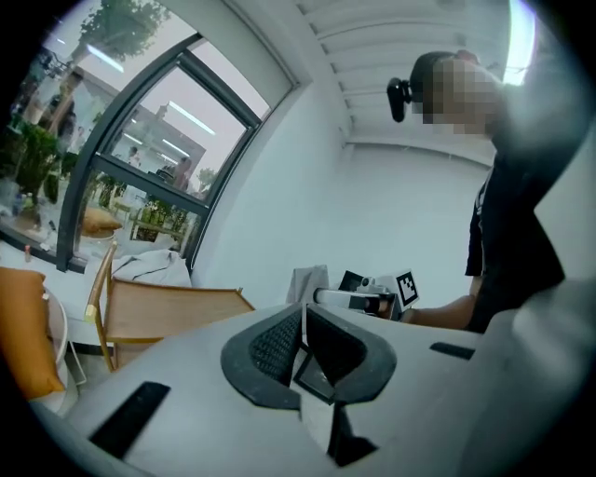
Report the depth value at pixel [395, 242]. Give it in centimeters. 122.9 centimeters.
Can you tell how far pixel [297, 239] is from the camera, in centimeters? 142.8 centimeters.
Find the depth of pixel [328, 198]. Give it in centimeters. 169.6 centimeters.
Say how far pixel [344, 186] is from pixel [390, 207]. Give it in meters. 0.603 meters.
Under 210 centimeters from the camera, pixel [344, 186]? Yes.
